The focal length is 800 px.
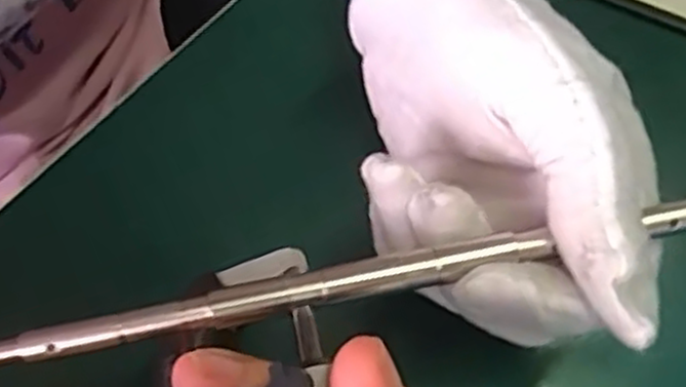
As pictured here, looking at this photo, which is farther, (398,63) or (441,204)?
(398,63)

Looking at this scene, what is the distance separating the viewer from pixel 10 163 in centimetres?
36.2

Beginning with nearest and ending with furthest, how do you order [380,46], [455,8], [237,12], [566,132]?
[566,132]
[455,8]
[380,46]
[237,12]

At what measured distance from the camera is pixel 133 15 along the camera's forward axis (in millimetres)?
392

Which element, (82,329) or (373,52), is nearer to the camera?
(82,329)

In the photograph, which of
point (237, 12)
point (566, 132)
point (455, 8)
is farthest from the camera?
point (237, 12)

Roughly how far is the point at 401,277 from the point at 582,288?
42 mm

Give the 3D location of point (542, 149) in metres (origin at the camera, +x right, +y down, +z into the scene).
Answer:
(0.047, -0.010, 0.190)

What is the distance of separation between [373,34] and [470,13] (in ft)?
0.124

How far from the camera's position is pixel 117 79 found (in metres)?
0.389

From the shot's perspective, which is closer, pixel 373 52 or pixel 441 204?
pixel 441 204

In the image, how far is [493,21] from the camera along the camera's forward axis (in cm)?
19.9

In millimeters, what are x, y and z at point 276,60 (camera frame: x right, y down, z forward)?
(-26, -52, 316)

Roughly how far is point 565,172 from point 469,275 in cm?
3.2

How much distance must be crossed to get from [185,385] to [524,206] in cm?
10.1

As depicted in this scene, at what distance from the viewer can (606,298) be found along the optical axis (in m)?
0.181

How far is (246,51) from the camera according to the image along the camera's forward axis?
0.314 m

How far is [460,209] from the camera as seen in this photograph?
0.198 m

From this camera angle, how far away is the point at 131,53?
15.42 inches

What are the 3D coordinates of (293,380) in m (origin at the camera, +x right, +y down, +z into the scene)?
(-0.010, 0.038, 0.163)

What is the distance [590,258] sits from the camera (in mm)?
181

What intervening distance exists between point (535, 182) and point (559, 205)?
0.025 metres
